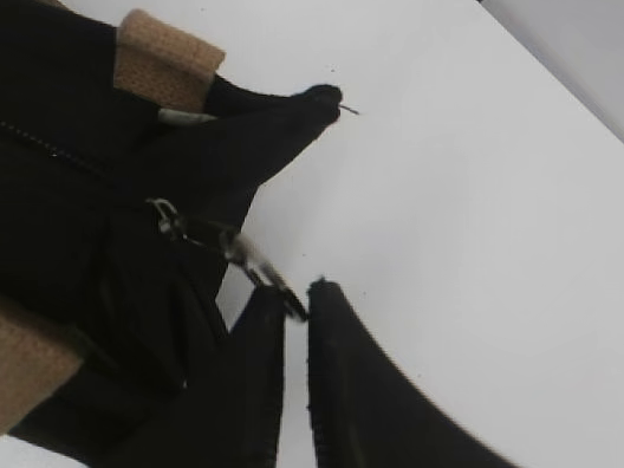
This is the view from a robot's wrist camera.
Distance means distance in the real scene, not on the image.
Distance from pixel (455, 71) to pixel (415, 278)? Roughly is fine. Approximately 14 cm
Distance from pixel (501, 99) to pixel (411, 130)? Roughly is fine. Approximately 7 cm
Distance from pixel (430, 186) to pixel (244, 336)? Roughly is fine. Approximately 29 cm
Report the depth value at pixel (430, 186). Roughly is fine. Approximately 37 cm
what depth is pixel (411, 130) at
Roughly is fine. Approximately 37 cm
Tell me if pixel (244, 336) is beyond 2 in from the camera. Yes
